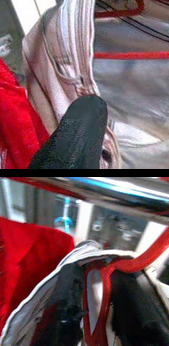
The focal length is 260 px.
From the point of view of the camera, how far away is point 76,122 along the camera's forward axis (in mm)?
79

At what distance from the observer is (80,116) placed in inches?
3.20

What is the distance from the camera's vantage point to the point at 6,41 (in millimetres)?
844

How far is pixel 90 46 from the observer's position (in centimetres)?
25.2

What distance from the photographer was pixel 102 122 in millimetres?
88

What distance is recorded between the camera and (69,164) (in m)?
0.06

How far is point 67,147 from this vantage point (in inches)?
2.71

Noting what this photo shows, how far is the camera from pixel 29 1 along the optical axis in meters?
0.78
